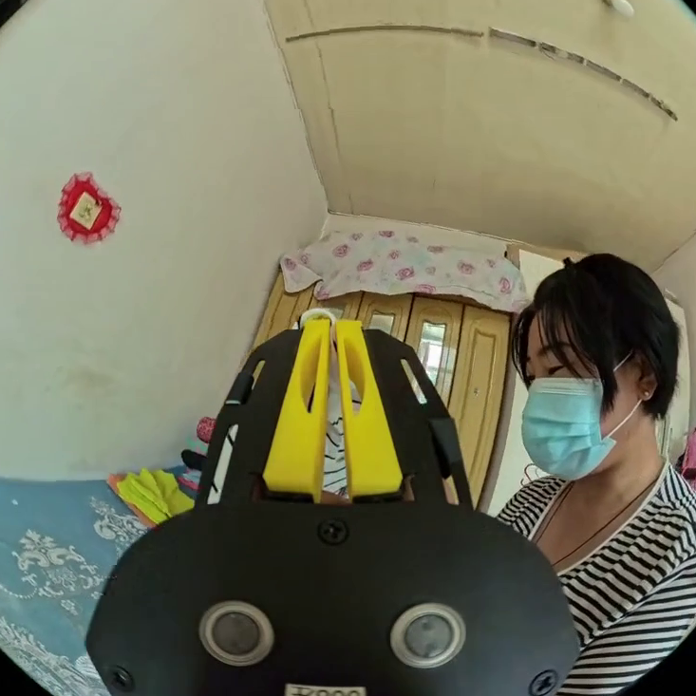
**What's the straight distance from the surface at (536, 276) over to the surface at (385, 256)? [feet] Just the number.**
4.1

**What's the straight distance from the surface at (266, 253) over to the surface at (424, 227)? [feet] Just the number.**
5.8

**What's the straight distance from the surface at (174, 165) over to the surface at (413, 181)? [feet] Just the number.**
6.7

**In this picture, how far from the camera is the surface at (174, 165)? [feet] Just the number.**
3.0

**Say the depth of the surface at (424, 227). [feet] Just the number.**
8.8

